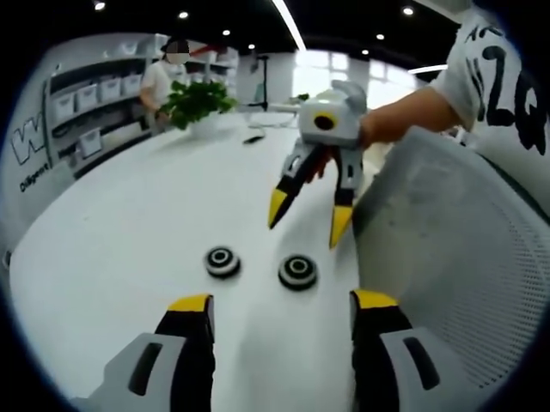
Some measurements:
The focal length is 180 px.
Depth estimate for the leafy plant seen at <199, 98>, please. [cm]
61.7
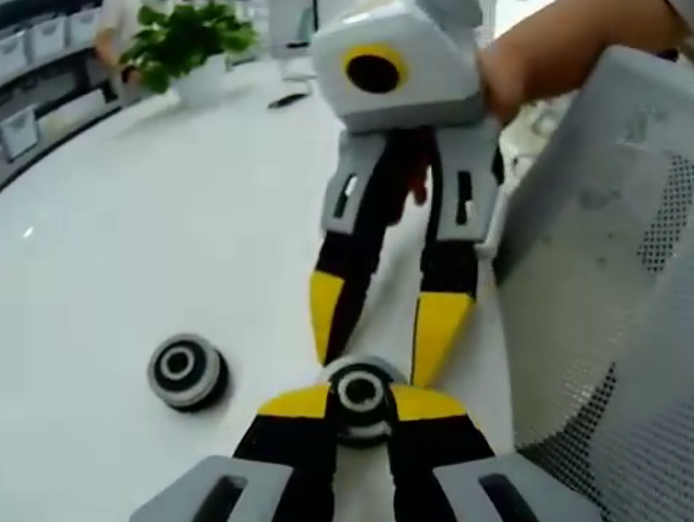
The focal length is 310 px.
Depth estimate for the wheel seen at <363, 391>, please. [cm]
12.8
